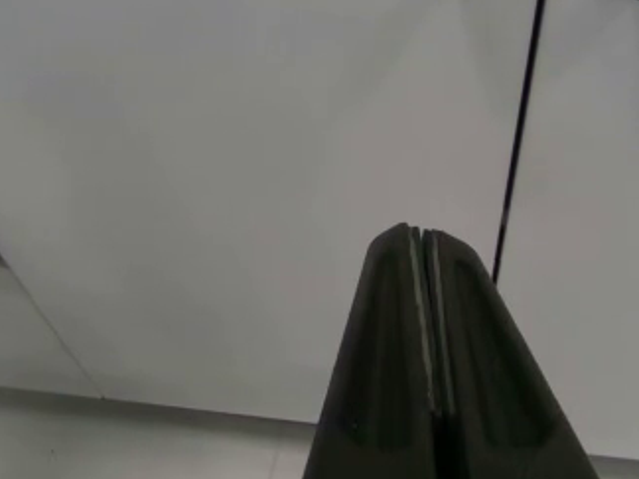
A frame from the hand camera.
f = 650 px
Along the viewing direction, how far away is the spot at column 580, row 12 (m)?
0.261
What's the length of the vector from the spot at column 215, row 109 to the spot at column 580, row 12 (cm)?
18.4
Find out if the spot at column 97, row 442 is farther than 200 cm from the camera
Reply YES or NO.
NO.
